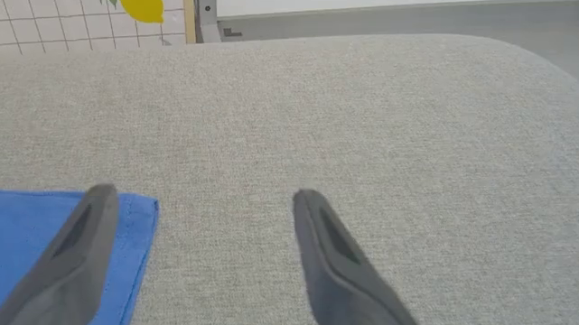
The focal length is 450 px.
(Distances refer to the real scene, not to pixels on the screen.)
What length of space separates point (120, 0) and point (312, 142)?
594 millimetres

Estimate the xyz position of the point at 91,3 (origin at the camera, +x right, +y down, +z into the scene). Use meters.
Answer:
(-0.336, -0.278, 0.712)

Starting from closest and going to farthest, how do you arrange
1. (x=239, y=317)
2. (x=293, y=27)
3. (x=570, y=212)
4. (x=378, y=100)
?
(x=239, y=317) < (x=570, y=212) < (x=378, y=100) < (x=293, y=27)

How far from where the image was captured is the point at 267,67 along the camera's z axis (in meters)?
0.345

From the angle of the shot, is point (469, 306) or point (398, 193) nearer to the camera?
point (469, 306)

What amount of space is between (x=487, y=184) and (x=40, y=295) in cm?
25.9

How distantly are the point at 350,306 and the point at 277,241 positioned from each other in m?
0.143

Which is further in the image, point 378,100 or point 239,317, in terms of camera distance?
point 378,100

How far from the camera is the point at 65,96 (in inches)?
11.42

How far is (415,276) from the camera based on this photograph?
22.5cm

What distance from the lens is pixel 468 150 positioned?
0.301 meters

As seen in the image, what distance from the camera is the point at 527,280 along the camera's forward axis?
23.7 cm

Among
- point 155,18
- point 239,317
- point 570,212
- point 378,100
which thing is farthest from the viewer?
point 155,18

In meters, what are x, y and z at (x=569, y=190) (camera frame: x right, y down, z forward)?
(0.155, 0.015, 0.288)

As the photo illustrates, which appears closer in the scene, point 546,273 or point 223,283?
point 223,283

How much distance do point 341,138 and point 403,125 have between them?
0.045 m

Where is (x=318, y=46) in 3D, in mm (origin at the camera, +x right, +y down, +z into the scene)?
(23, -95, 377)

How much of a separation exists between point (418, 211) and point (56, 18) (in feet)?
2.351

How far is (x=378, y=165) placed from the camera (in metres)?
0.277

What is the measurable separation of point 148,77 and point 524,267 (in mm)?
255

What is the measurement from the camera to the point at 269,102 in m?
0.312

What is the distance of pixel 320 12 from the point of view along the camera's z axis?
959 mm

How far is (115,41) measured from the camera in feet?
2.493
